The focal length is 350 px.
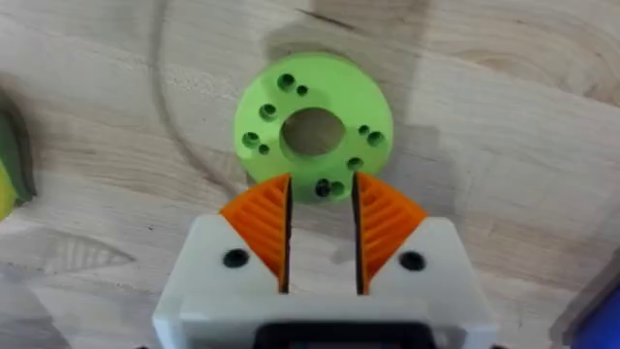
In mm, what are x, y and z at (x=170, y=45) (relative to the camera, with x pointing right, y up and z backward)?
(-79, 68, -194)

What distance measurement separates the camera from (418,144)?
222 mm

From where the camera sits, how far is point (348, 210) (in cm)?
24.5

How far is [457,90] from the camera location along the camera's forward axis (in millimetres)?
206

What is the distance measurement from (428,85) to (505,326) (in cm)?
22.7

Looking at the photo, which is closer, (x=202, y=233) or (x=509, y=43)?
(x=202, y=233)

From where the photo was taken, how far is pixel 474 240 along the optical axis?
0.847 ft

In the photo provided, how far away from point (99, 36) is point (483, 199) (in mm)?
255

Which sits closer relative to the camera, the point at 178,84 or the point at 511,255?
the point at 178,84

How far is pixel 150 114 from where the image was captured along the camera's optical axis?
213 millimetres

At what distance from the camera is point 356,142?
199 mm

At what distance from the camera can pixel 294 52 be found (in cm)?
19.6

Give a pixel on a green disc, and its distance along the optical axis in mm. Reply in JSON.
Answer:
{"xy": [314, 131], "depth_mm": 212}

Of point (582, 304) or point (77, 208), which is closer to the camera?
point (77, 208)

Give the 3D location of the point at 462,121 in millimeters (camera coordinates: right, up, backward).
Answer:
(90, 29, -215)

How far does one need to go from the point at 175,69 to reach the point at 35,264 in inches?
7.77

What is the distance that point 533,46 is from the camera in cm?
19.5
